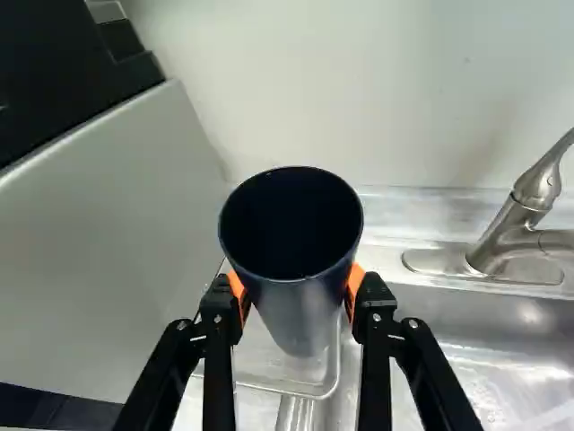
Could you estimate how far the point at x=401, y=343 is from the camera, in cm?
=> Depth: 11.4 centimeters.
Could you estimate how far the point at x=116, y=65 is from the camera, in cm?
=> Depth: 22.7 centimeters.
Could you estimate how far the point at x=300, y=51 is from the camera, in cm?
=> Depth: 30.1 centimeters.
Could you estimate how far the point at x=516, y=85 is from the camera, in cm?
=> Depth: 27.7 centimeters.
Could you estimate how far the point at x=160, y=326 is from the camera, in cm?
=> Depth: 29.1 centimeters.
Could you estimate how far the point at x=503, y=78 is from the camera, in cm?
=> Depth: 27.5 centimeters.
